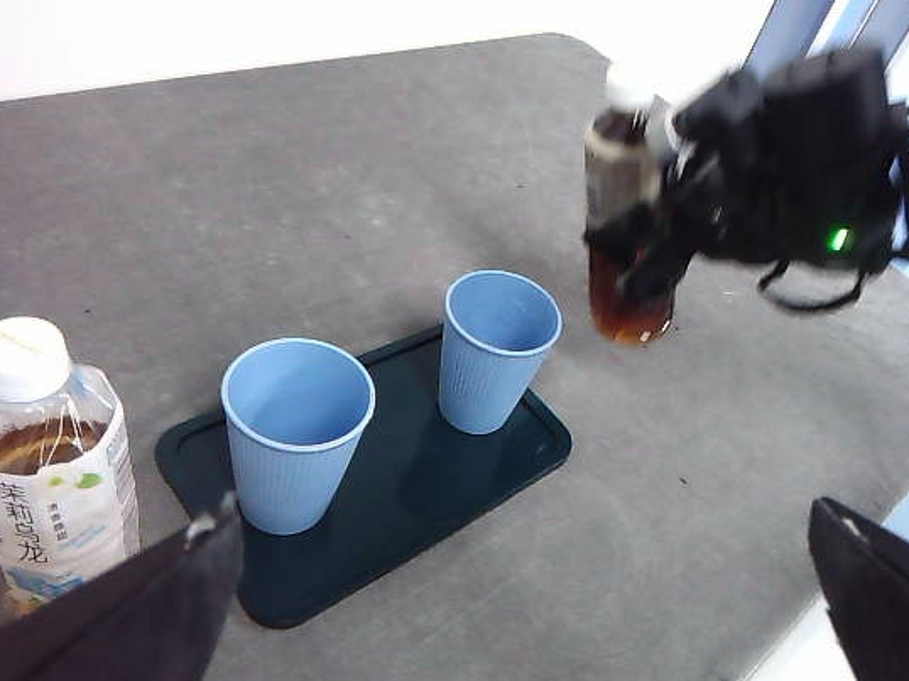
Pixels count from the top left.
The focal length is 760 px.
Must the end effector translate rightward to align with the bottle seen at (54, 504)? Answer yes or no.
no
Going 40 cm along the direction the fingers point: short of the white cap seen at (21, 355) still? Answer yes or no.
no
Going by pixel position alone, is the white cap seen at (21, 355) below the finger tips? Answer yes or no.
no
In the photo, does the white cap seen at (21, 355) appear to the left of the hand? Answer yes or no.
yes
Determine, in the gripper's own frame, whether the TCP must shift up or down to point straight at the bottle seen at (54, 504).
down
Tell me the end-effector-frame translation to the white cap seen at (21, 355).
192 mm to the left, 36 mm down and 164 mm forward
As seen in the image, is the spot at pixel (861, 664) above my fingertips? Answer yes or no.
no
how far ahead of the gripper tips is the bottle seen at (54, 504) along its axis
168 mm
